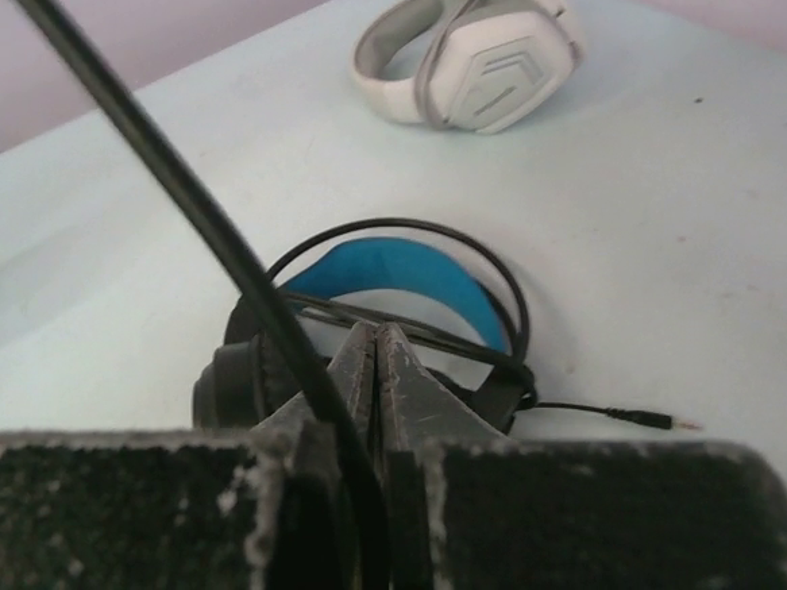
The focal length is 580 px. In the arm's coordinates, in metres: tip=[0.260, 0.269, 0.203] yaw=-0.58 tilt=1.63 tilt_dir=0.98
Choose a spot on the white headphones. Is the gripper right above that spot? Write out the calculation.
White headphones: at (505, 53)
Where the gripper would land: (437, 563)
Error right in the picture ~ 0.082 m
Error up in the picture ~ 0.327 m
Picture right, in the arm's axes = (cos(yaw), sin(yaw)) = (cos(-0.58), sin(-0.58)) = (0.836, -0.548)
Picture up, in the arm's axes = (-sin(yaw), cos(yaw)) = (0.548, 0.836)
Move = error right * picture right + error up * picture up = 0.082 * (0.836, -0.548) + 0.327 * (0.548, 0.836) = (0.248, 0.228) m
New position = tip + move = (0.260, 0.269) + (0.248, 0.228) = (0.508, 0.497) m
Length of the move = sqrt(0.248**2 + 0.228**2) = 0.337 m
Lined up (within 0.02 m)? 0.337 >= 0.02, so no
